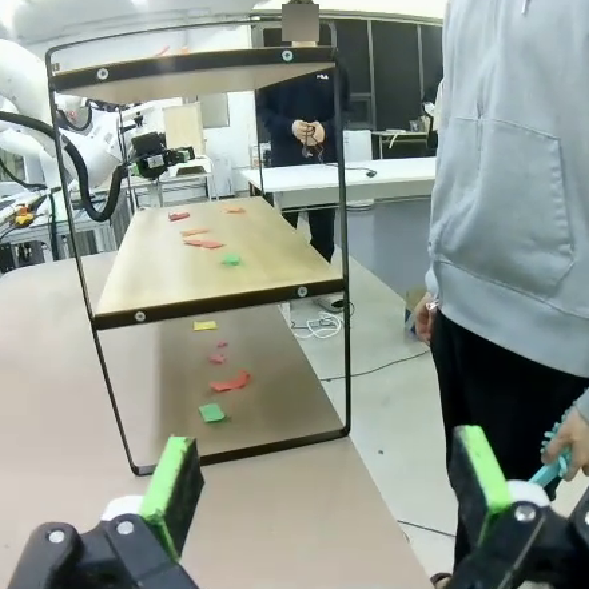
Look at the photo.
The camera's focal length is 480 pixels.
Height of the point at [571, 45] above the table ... 36.2 cm.
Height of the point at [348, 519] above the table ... 0.0 cm.
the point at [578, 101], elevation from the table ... 30.1 cm.
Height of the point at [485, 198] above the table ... 18.0 cm.
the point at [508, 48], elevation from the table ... 35.9 cm.
